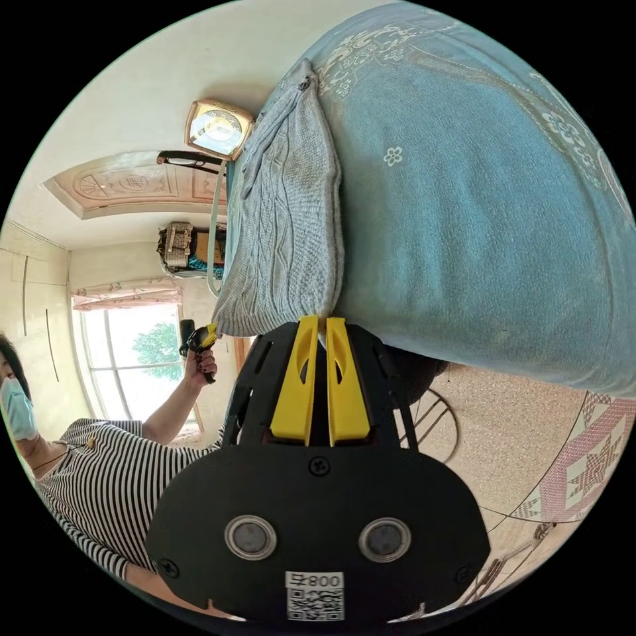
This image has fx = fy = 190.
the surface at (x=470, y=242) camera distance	0.3 ft
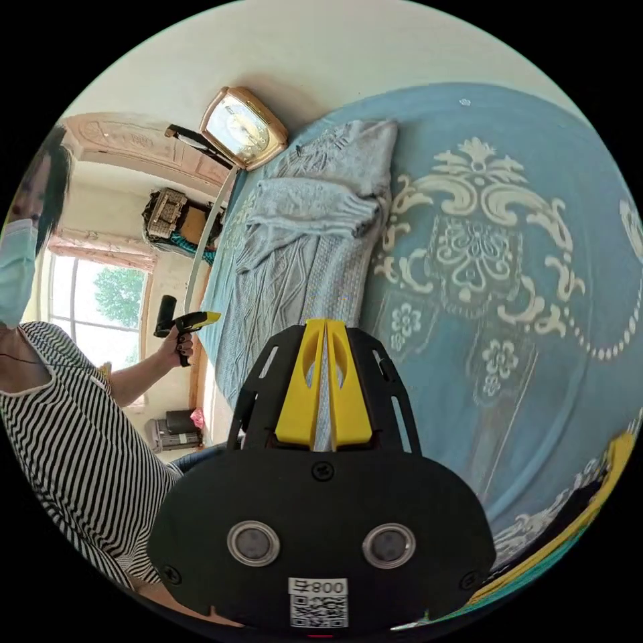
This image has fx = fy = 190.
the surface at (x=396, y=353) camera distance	0.6 ft
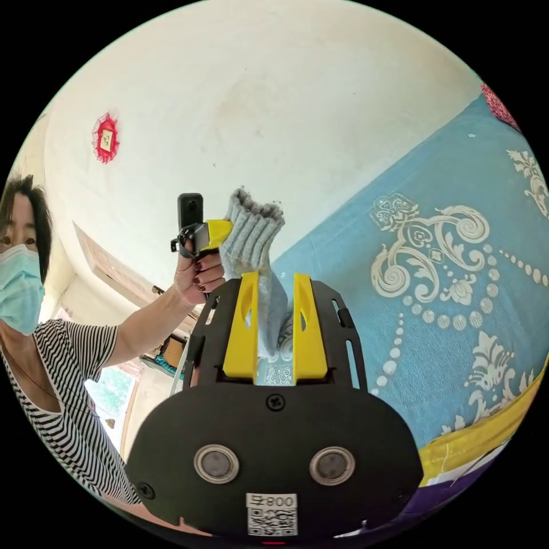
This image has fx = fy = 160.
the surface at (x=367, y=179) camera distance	1.2 ft
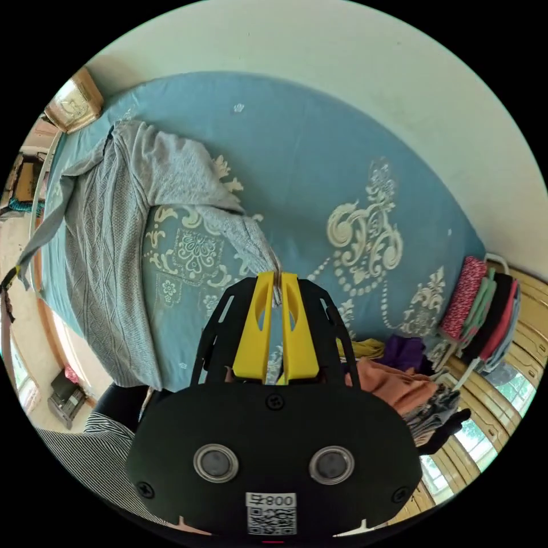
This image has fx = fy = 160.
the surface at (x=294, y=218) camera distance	1.0 ft
